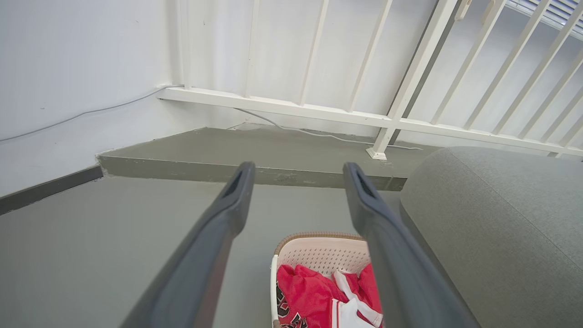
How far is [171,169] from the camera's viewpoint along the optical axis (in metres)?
0.69

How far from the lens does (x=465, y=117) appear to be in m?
1.00

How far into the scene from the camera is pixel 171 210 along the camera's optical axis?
0.62m

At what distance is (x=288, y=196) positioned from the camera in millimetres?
753

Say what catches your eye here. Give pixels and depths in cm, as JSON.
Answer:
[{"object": "basket", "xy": [318, 255], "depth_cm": 50.7}]

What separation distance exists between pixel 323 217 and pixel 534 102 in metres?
1.12

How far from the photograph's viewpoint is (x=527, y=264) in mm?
354

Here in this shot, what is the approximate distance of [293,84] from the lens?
97.3 centimetres

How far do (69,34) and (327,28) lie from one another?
77.6cm

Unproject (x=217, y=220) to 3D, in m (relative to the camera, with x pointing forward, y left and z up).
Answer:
(0.076, 0.025, -0.022)

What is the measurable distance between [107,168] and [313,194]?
65.3 centimetres

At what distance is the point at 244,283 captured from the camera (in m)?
0.50

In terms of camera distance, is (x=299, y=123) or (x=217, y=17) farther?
(x=299, y=123)

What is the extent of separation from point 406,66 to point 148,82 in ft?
3.32

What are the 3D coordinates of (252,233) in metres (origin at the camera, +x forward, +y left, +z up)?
(0.610, 0.104, -0.211)

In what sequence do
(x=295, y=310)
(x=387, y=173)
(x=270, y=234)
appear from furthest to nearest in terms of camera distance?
(x=387, y=173)
(x=270, y=234)
(x=295, y=310)

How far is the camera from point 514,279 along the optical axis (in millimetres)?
364

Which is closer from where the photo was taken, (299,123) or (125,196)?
(125,196)
